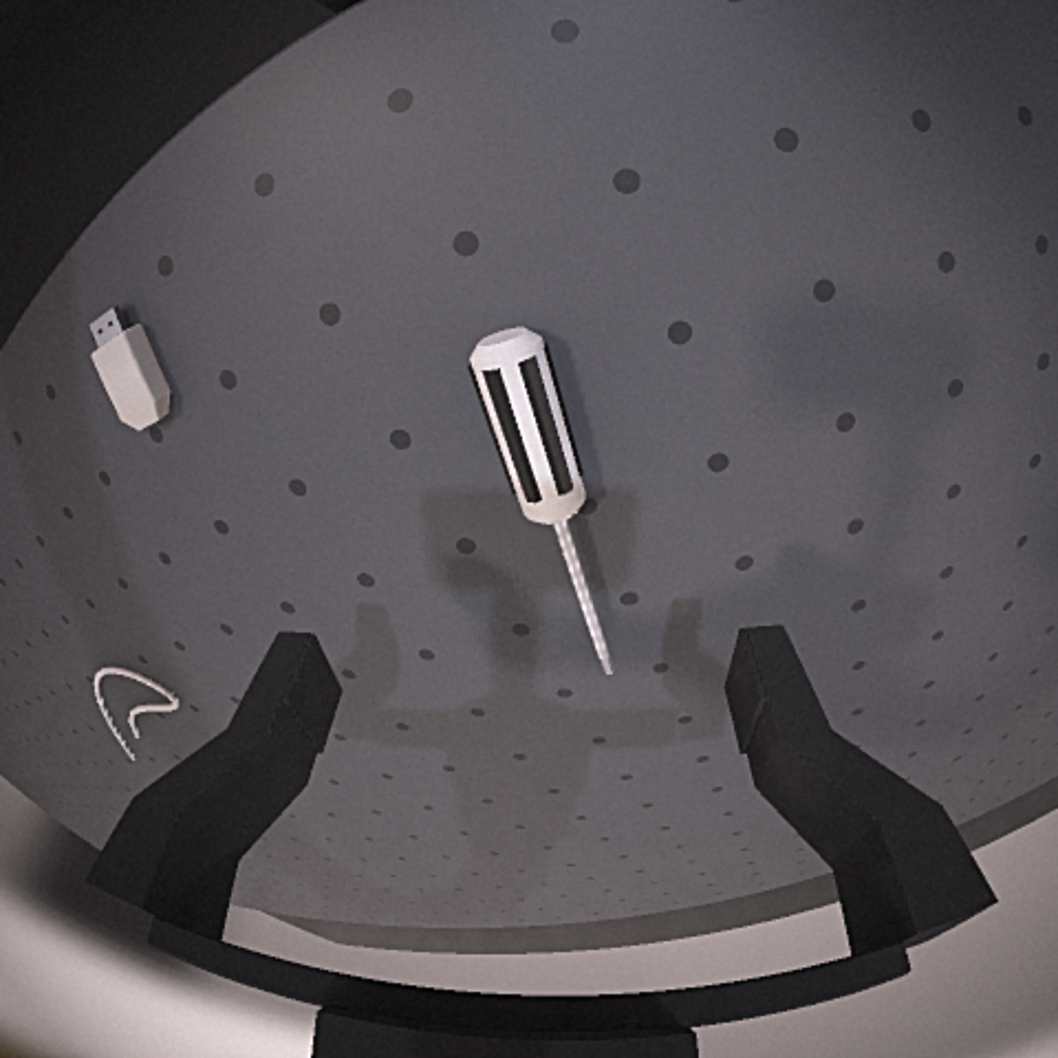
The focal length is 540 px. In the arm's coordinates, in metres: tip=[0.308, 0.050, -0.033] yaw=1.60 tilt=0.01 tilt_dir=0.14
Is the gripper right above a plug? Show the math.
Plug: pixel (128, 371)
Where the gripper would land: (535, 521)
Gap right in the image ≈ -0.123 m
Gap up in the image ≈ 0.067 m
Image right, in the arm's axes = (cos(yaw), sin(yaw)) = (cos(1.60), sin(1.60)) = (-0.029, 1.000)
Image up, in the arm's axes = (-sin(yaw), cos(yaw)) = (-1.000, -0.029)
Move = gap right · image right + gap up · image up = -0.123 · (-0.029, 1.000) + 0.067 · (-1.000, -0.029) = (-0.063, -0.125) m
Goal = tip + move = (0.308, 0.050) + (-0.063, -0.125) = (0.245, -0.075) m
Distance to move = √((-0.063)² + (-0.125)²) = 0.140 m
Lined up (within 0.02 m)? 0.140 ≥ 0.02, so no
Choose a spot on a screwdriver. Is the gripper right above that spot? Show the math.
Screwdriver: pixel (536, 446)
Where the gripper would land: (535, 521)
Gap right in the image ≈ 0.004 m
Gap up in the image ≈ 0.035 m
Image right, in the arm's axes = (cos(yaw), sin(yaw)) = (cos(1.60), sin(1.60)) = (-0.029, 1.000)
Image up, in the arm's axes = (-sin(yaw), cos(yaw)) = (-1.000, -0.029)
Move = gap right · image right + gap up · image up = 0.004 · (-0.029, 1.000) + 0.035 · (-1.000, -0.029) = (-0.035, 0.003) m
Goal = tip + move = (0.308, 0.050) + (-0.035, 0.003) = (0.273, 0.053) m
Distance to move = √((-0.035)² + 0.003²) = 0.035 m
Lined up (within 0.02 m)? 0.035 ≥ 0.02, so no
